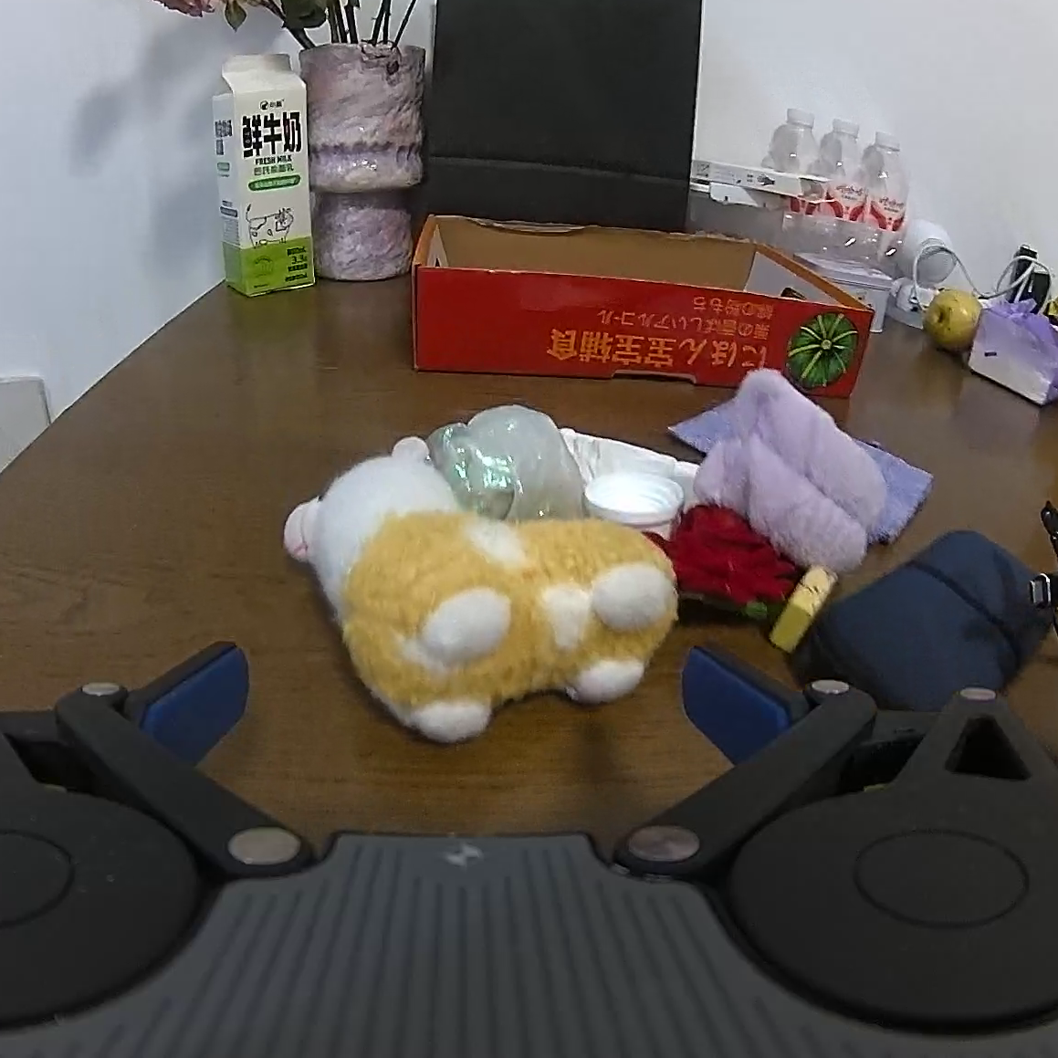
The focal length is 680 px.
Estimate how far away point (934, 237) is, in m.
0.64
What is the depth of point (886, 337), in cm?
62.5
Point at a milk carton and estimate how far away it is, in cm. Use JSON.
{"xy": [264, 183], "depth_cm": 56.6}
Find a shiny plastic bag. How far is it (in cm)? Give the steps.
Pixel: (506, 466)
Edge pixels: (435, 464), (575, 461)
Span in the image = √((575 − 435)² + (464 − 461)²) = 140 px
True span ≈ 5.6 cm
Distance from the camera = focal length × true span ÷ span in the image = 680 × 5.6 ÷ 140 = 27.2 cm
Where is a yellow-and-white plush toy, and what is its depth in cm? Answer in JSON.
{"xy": [497, 602], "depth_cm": 17.6}
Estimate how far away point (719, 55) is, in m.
0.62
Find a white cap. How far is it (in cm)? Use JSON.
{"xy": [633, 502], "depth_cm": 26.5}
